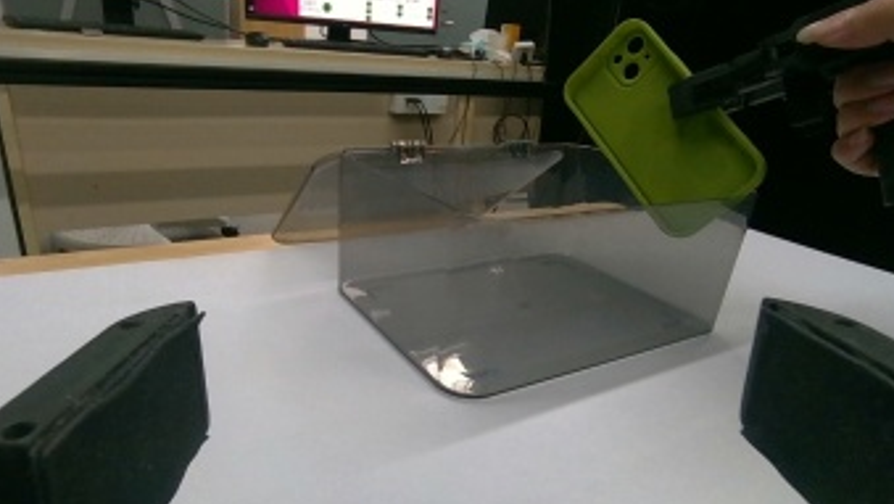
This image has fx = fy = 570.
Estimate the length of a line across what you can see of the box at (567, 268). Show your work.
Actual size ≈ 25.6 cm
Opposite edges: (339, 274), (732, 265)
Size in pixels = √((732 - 339)² + (274 - 265)²) = 393 px
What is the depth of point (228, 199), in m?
1.484
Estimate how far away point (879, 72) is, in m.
0.298
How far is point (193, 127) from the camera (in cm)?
136.9
